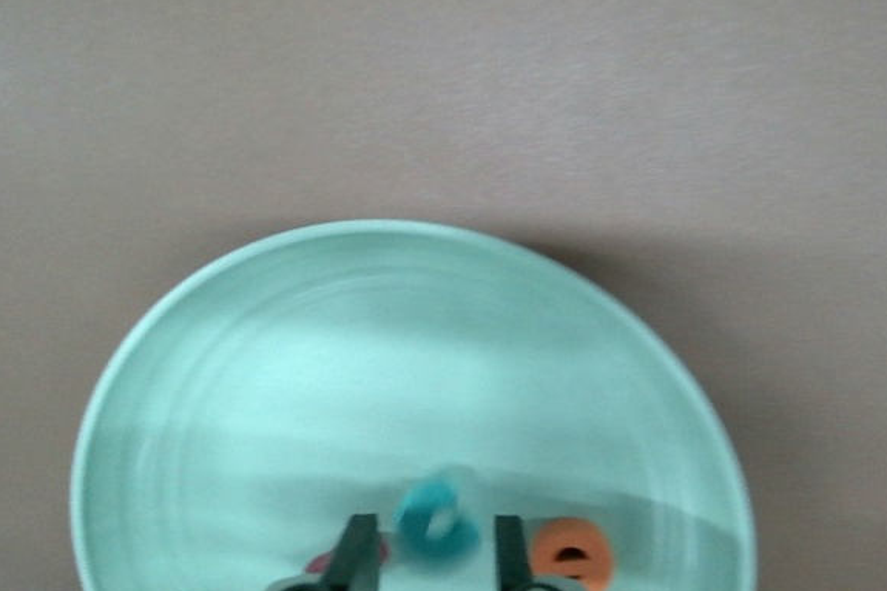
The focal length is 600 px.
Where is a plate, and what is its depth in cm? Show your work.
Position in the image: (347, 361)
Endpoints: (76, 452), (733, 452)
Size in the image = 733 − 76 = 657 px
Real size ≈ 18.4 cm
Depth = focal length × real size / size in the image = 600 × 18.4 / 657 = 16.8 cm
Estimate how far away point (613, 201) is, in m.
0.169
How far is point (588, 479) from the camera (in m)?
0.182
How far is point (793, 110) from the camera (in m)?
0.159
